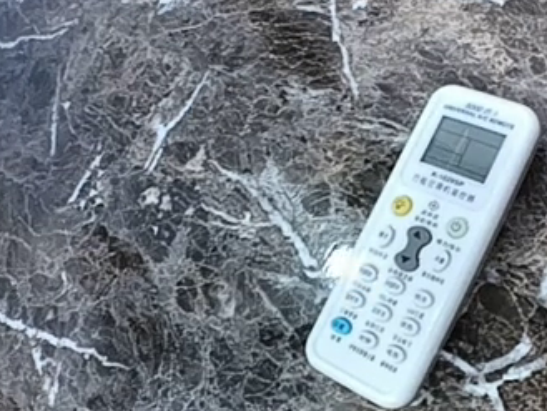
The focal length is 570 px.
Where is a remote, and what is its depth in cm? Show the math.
Pixel: (393, 308)
Opposite edges: (351, 390), (497, 99)
Apparent size = sqrt((497 - 351)**2 + (390 - 99)**2) = 326 px
True size ~ 13.0 cm
Depth = focal length * true size / apparent size = 570 * 13.0 / 326 = 22.7 cm
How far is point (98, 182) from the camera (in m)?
0.34
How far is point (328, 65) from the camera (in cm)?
28.5
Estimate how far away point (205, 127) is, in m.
0.31
